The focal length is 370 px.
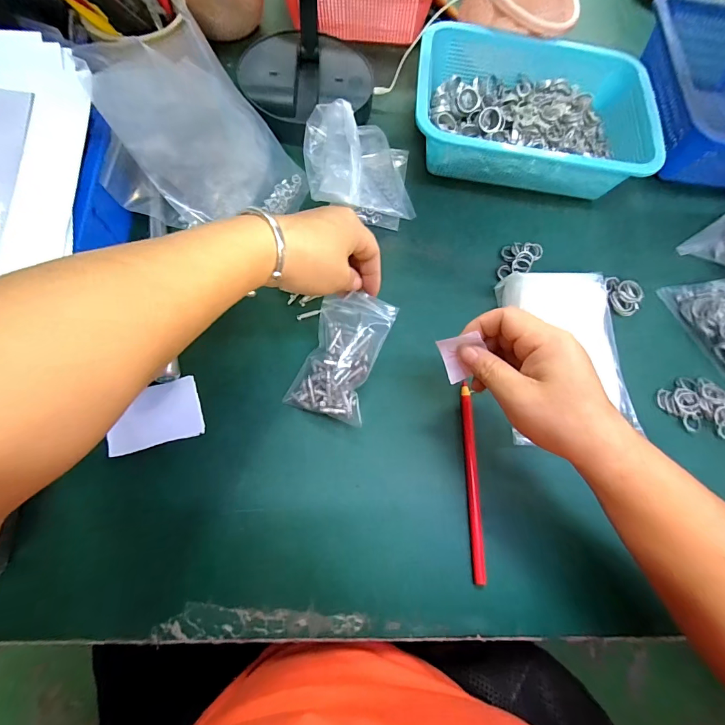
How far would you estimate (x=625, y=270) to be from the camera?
43.4 cm

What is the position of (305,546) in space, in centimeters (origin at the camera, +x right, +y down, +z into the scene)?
(-4.6, 15.0, 30.2)

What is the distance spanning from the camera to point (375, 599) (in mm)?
291

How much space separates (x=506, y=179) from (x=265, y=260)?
0.349m

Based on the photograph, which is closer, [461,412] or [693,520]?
[693,520]

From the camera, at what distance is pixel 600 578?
31.2 centimetres

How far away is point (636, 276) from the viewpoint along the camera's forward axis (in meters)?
0.433

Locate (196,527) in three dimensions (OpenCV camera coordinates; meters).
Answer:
(-0.134, 0.134, 0.300)

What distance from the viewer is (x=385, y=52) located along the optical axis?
518 mm

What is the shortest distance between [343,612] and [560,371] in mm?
239

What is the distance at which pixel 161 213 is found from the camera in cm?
38.4

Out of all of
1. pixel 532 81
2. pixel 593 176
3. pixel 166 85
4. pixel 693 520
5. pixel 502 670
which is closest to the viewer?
pixel 693 520

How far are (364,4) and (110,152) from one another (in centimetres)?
35.6

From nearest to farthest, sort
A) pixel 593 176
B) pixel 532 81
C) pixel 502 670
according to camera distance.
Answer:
pixel 502 670, pixel 593 176, pixel 532 81

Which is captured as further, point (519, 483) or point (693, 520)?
point (519, 483)

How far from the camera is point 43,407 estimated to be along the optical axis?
133 millimetres

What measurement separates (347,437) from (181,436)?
14.3 centimetres

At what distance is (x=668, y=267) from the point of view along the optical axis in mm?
436

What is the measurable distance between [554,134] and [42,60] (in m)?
0.487

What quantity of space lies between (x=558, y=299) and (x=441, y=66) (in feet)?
1.101

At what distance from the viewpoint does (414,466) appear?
332mm

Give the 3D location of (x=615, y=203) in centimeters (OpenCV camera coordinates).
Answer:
(31.3, -19.6, 45.7)

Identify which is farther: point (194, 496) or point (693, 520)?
point (194, 496)
